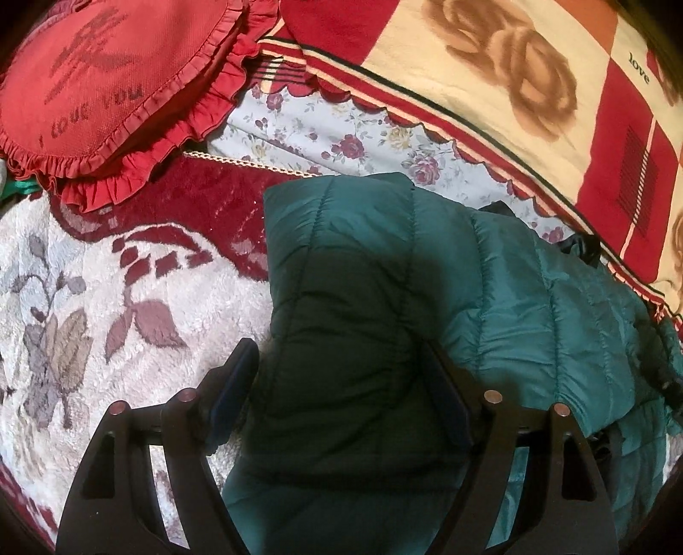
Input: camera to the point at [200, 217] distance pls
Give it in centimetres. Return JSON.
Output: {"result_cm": 21.4}
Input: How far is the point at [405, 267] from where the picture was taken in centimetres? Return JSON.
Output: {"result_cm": 11.6}
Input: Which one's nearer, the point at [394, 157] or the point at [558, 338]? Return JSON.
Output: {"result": "point at [558, 338]"}
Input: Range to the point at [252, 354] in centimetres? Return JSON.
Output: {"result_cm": 10.1}
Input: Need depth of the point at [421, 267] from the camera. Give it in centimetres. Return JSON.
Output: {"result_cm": 11.6}
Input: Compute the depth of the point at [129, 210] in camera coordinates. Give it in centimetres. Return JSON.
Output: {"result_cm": 20.3}
